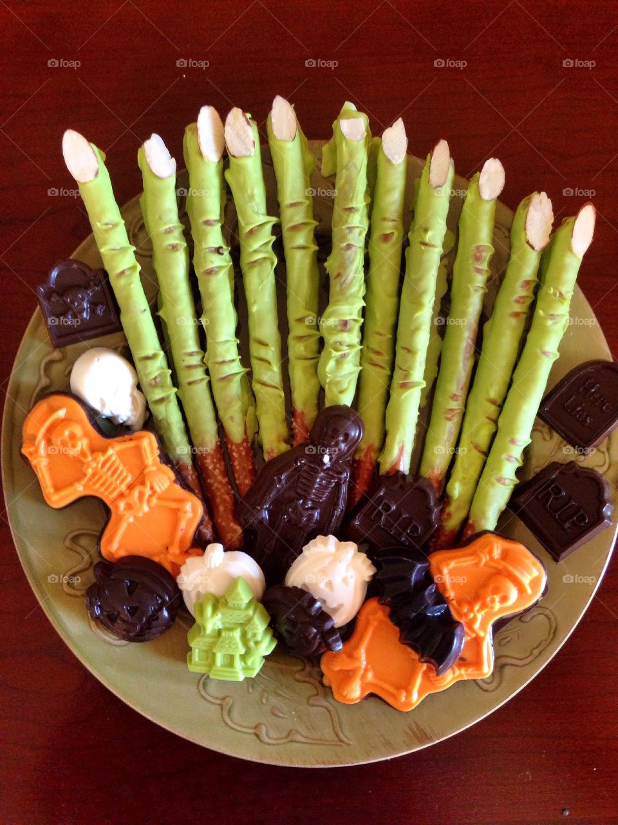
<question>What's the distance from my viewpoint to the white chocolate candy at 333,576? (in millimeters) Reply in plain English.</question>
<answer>From the viewpoint of this photo, the white chocolate candy at 333,576 is 391 millimeters away.</answer>
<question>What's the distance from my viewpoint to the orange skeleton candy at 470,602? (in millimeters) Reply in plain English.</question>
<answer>From the viewpoint of this photo, the orange skeleton candy at 470,602 is 394 millimeters away.</answer>
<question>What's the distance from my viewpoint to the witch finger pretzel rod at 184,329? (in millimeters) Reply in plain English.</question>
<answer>From the viewpoint of this photo, the witch finger pretzel rod at 184,329 is 408 millimeters away.</answer>
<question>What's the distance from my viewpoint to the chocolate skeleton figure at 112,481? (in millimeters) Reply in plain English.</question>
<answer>From the viewpoint of this photo, the chocolate skeleton figure at 112,481 is 396 millimeters away.</answer>
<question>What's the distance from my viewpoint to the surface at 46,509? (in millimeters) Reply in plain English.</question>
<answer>From the viewpoint of this photo, the surface at 46,509 is 405 millimeters away.</answer>
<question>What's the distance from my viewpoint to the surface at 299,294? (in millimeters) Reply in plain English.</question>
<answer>From the viewpoint of this photo, the surface at 299,294 is 410 millimeters away.</answer>
